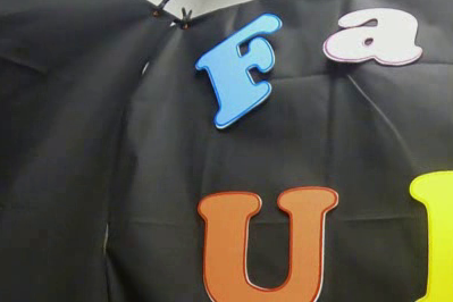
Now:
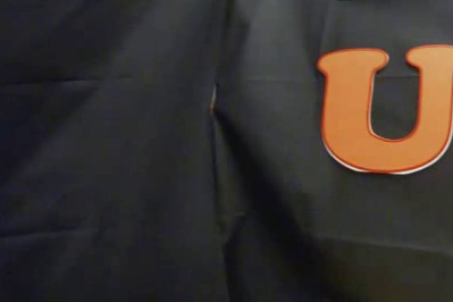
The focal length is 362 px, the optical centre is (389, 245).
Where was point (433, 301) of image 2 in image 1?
out of view
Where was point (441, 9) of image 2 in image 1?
[311, 143]
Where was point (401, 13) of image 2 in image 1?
[275, 147]
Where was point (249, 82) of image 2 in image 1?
[138, 220]
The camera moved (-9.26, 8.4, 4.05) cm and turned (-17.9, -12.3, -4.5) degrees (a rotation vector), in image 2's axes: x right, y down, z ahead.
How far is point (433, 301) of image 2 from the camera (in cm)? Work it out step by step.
Match in image 1: out of view, so can't triangulate
Depth: about 69.5 cm
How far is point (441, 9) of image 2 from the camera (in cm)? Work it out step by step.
Match in image 1: (311, 143)
Lens distortion: too large to triangulate
Depth: about 57.4 cm
